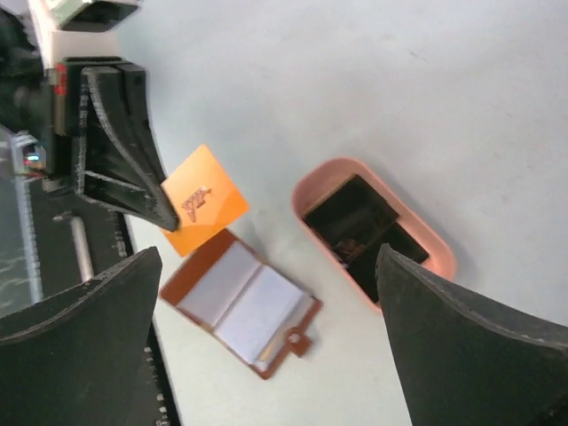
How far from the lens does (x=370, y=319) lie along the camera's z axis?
16.27 inches

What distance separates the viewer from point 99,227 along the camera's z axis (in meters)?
0.50

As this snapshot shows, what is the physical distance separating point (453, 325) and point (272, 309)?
33.7 cm

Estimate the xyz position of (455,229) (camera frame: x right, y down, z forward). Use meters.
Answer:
(0.193, 0.018, 0.436)

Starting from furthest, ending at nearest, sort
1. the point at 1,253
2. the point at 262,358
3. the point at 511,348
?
the point at 1,253 → the point at 262,358 → the point at 511,348

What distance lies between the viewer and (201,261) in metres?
0.40

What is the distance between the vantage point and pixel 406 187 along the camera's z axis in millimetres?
461

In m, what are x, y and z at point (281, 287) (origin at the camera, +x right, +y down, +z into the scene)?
(-0.003, 0.081, 0.420)

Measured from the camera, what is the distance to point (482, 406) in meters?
0.08

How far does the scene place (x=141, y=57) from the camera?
59.5 centimetres

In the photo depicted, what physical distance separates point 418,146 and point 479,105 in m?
0.10

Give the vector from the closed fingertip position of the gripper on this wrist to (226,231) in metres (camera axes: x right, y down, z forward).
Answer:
(-0.056, 0.003, 0.266)

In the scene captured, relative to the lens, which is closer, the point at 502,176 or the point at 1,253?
the point at 502,176

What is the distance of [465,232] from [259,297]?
0.24 m

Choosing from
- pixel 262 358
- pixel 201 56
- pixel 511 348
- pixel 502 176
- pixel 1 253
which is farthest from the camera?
pixel 201 56

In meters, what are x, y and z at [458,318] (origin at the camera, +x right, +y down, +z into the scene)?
(0.039, 0.024, 0.087)

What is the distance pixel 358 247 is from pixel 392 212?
56 millimetres

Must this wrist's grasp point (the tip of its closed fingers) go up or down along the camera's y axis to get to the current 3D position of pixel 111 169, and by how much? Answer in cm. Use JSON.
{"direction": "up", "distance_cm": 4.9}

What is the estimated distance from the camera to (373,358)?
0.40 meters

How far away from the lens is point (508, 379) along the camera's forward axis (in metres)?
0.07

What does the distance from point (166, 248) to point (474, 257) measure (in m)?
0.36

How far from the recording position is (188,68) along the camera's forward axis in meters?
0.57

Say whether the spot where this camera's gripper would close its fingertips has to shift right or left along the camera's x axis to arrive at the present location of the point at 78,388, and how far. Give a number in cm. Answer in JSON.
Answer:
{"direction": "left", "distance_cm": 3.9}

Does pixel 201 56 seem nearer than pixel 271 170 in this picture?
No

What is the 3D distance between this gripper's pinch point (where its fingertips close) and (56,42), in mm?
202

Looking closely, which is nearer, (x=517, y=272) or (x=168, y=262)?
(x=517, y=272)

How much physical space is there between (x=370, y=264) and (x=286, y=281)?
3.72 inches
